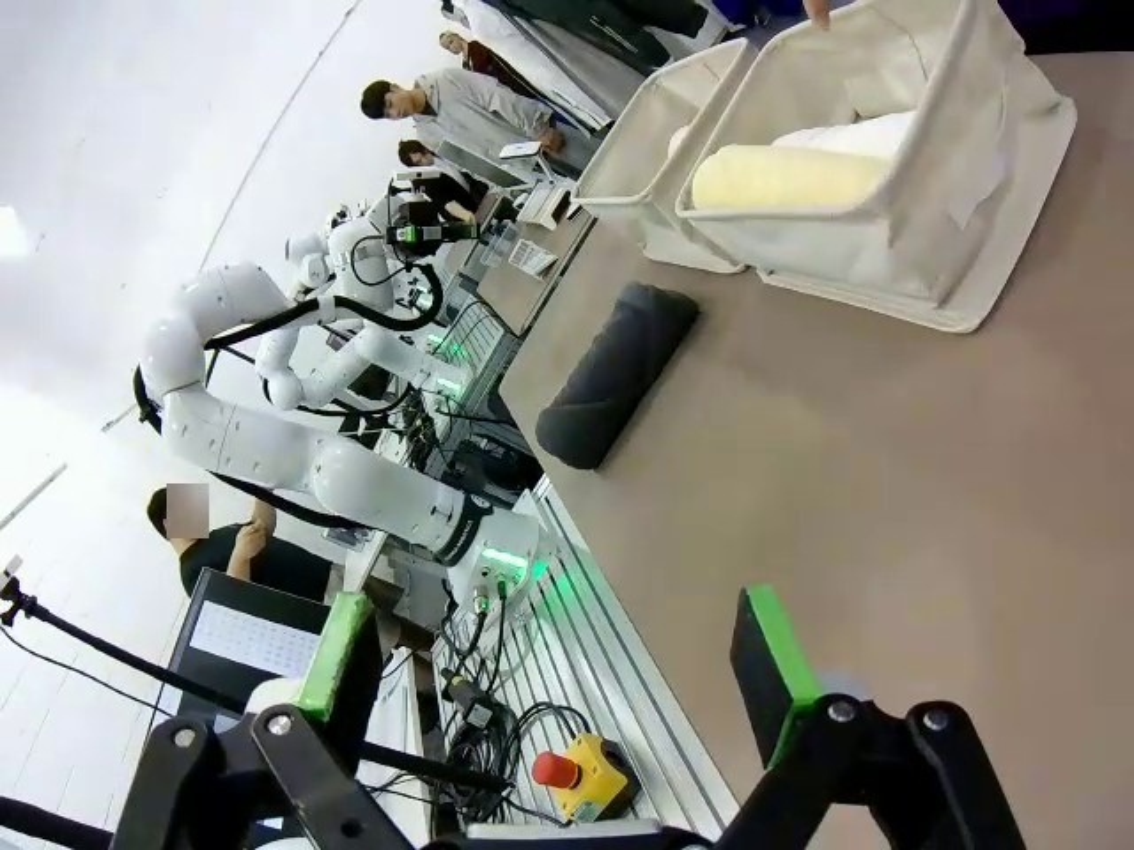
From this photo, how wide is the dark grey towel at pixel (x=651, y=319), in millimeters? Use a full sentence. The dark grey towel at pixel (x=651, y=319) measures 75 millimeters across.
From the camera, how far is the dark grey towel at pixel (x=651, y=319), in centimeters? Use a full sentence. The dark grey towel at pixel (x=651, y=319) has a depth from the camera of 64.4 centimeters.
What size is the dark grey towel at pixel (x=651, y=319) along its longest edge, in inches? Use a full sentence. Tip to tip, the dark grey towel at pixel (x=651, y=319) measures about 8.2 inches.
